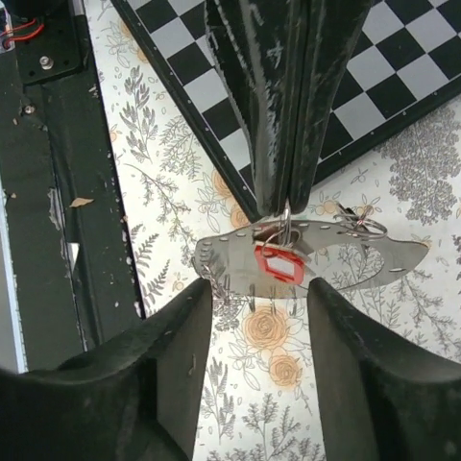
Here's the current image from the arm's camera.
Q1. Quick one: fingertip distance to the chessboard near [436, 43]? (Unit: centimetres)
A1. about 36.1 centimeters

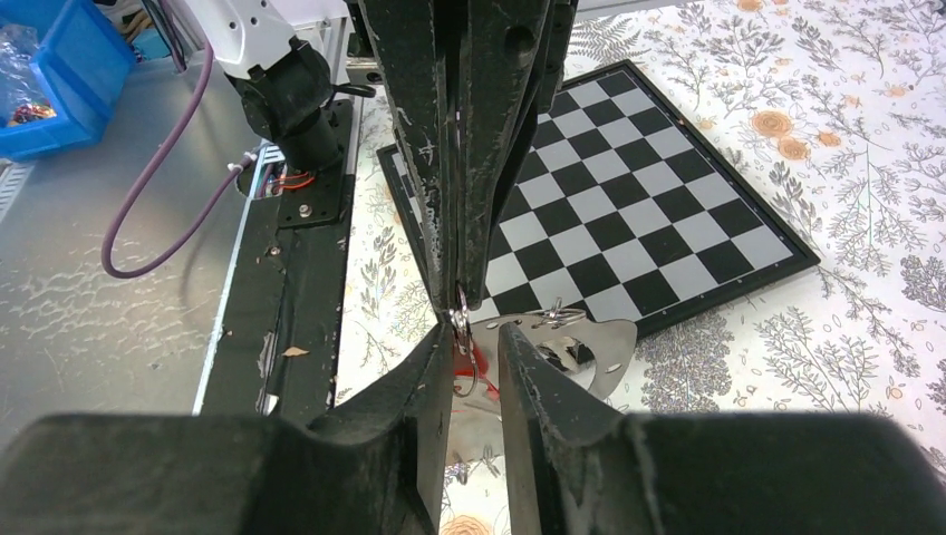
Q2. Quick one: fingertip distance to the chessboard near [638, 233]? (Unit: centimetres)
A2. about 32.8 centimeters

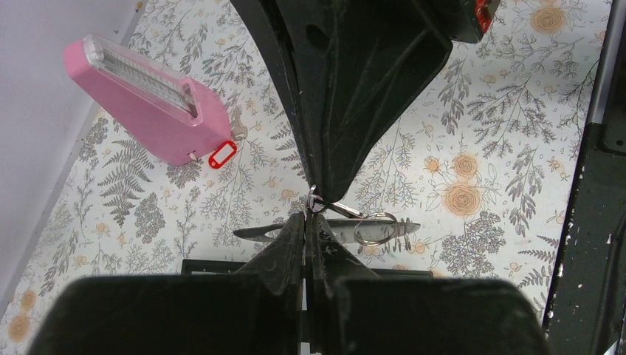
Q3. Quick one: fingertip distance to the pink metronome? (Unit: centimetres)
A3. about 30.7 centimeters

